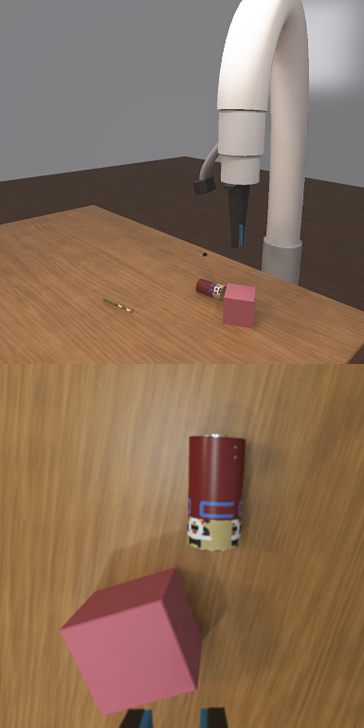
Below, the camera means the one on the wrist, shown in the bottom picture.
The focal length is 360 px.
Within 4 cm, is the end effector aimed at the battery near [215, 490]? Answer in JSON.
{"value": false}

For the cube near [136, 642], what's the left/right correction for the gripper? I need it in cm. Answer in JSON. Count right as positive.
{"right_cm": -2.5}

